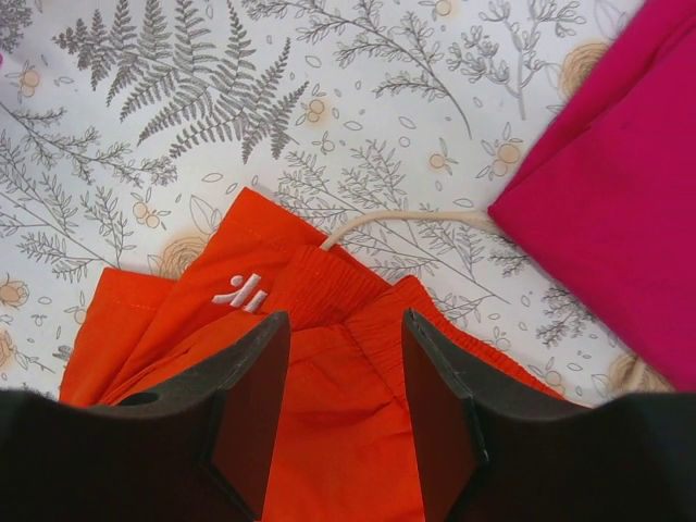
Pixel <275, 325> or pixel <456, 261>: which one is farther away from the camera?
Farther: pixel <456, 261>

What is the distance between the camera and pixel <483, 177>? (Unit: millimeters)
Maybe 252 mm.

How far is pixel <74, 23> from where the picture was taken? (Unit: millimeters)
Close to 258 mm.

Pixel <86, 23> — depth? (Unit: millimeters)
258 mm.

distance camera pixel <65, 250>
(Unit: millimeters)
It's 265 mm away.

